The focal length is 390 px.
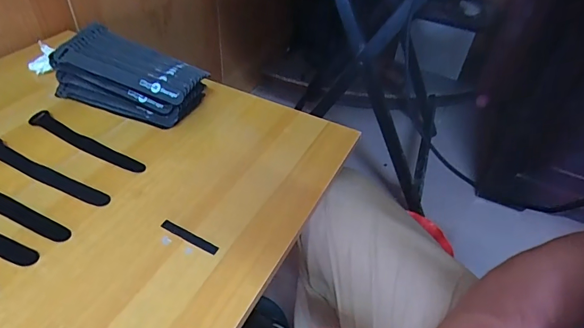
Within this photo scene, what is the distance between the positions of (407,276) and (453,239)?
3.058 ft

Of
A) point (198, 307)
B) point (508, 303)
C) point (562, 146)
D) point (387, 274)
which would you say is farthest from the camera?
point (562, 146)

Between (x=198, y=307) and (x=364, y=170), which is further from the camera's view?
(x=364, y=170)

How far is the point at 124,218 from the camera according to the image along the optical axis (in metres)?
0.42

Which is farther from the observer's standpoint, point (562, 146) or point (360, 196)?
point (562, 146)

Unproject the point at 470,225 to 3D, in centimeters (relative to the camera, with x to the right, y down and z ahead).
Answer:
(56.8, 19.7, 124.6)

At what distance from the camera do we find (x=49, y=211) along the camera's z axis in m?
0.42

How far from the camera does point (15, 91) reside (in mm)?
578

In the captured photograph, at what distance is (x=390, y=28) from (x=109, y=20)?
0.59 metres

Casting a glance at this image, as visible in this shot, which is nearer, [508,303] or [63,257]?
[508,303]

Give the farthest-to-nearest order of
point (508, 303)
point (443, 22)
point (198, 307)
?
point (443, 22) > point (198, 307) > point (508, 303)

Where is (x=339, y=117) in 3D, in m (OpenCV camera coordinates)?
(0.155, -0.154, 1.279)

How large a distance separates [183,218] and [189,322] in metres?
0.12

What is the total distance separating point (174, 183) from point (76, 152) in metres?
0.14

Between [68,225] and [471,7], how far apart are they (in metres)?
1.60

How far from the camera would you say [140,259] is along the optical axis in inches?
15.33

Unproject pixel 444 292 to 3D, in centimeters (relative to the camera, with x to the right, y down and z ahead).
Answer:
(17.0, 14.3, 43.6)

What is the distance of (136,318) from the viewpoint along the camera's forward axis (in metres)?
0.34

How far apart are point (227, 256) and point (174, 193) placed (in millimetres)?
111

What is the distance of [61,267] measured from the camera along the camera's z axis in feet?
1.23

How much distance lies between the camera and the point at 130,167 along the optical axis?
480 mm

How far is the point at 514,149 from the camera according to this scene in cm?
112.3

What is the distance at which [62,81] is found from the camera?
554mm
